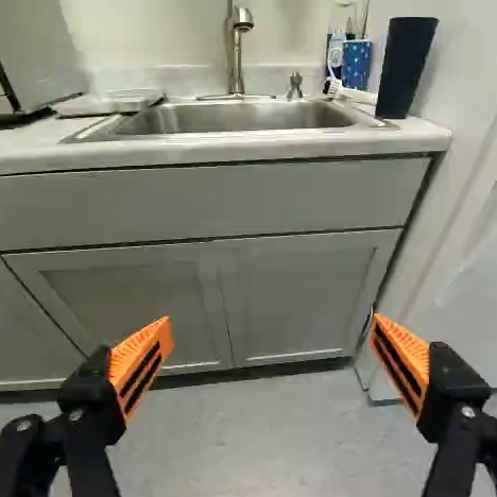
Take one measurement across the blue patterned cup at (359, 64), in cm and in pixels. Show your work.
True span ≈ 8.4 cm
Edges: (343, 64), (371, 65)
Span in the image = √((371 − 343)² + (65 − 64)²) = 28 px
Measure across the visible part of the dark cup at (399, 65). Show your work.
True span ≈ 7.7 cm
Edges: (383, 63), (422, 70)
Span in the image = √((422 − 383)² + (70 − 63)²) = 40 px
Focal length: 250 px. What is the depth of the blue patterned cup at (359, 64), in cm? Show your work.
Distance from the camera = focal length × true span ÷ span in the image = 250 × 8.4 ÷ 28 = 75.0 cm
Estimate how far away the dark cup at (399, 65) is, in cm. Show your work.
Distance from the camera = focal length × true span ÷ span in the image = 250 × 7.7 ÷ 40 = 48.1 cm
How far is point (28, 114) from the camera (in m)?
0.590
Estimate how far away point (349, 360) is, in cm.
103.7
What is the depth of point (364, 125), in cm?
51.3
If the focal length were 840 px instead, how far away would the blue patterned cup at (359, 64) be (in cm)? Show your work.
Distance from the camera = focal length × true span ÷ span in the image = 840 × 8.4 ÷ 28 = 252.0 cm
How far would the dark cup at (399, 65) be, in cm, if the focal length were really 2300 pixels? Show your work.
Distance from the camera = focal length × true span ÷ span in the image = 2300 × 7.7 ÷ 40 = 442.8 cm
